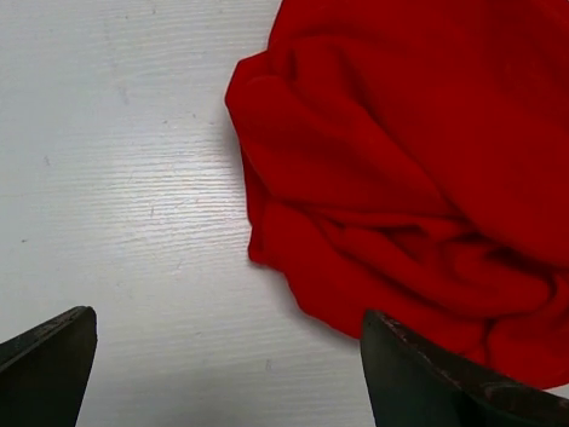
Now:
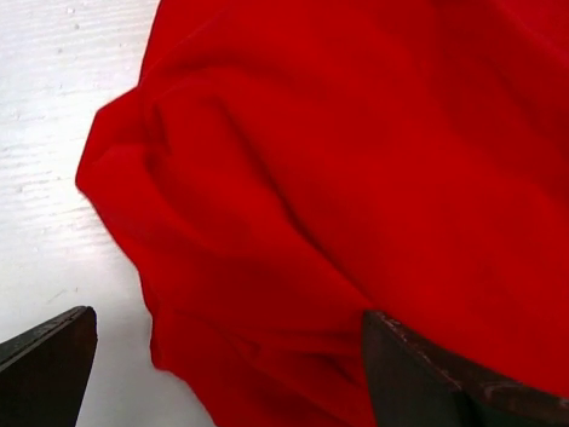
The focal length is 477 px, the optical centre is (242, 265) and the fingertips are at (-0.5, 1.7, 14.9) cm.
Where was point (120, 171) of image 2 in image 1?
[263, 89]
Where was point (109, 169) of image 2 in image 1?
[254, 89]
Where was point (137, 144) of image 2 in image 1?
[275, 75]
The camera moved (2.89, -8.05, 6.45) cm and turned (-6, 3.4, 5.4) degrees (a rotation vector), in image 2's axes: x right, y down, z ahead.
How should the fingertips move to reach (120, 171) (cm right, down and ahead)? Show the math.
In image 1: (263, 89)
Lens distortion: small
With the camera's turn undone = (263, 89) rotated by (6, -3.4, -5.4) degrees = (215, 30)
Shift in y = 30 - 171 = -141 px
Pixels from centre = 30 - 265 = -235 px
Depth = (focal length × move down - pixels from centre × move ahead) / shift = (477 × (-8.05) - (-235) × 6.45) / (-141) = (-3839.85 - (-1515.75)) / (-141) = -2324.1 / (-141) = 16.5 cm
Right of the camera = (x - centre x) × depth / focal length = (120 - 242) × 16.5 / 477 = -4.2 cm
Down from the camera = (y - centre y) × depth / focal length = (171 - 265) × 16.5 / 477 = -3.3 cm
From the fingertips = (right, down, depth) - fingertips = (-4.2, -3.3, 16.5) - (-0.5, 1.7, 14.9) = (-3.7, -5.0, 1.6) cm
Between the fingers? no
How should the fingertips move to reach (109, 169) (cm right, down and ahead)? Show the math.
In image 1: (254, 89)
Lens distortion: small
With the camera's turn undone = (254, 89) rotated by (6, -3.4, -5.4) degrees = (206, 31)
Shift in y = 31 - 169 = -138 px
Pixels from centre = 31 - 265 = -234 px
Depth = (focal length × move down - pixels from centre × move ahead) / shift = (477 × (-8.05) - (-234) × 6.45) / (-138) = (-3839.85 - (-1509.3)) / (-138) = -2330.55 / (-138) = 16.9 cm
Right of the camera = (x - centre x) × depth / focal length = (109 - 242) × 16.9 / 477 = -4.7 cm
Down from the camera = (y - centre y) × depth / focal length = (169 - 265) × 16.9 / 477 = -3.4 cm
From the fingertips = (right, down, depth) - fingertips = (-4.7, -3.4, 16.9) - (-0.5, 1.7, 14.9) = (-4.2, -5.1, 2.0) cm
Between the fingers? no
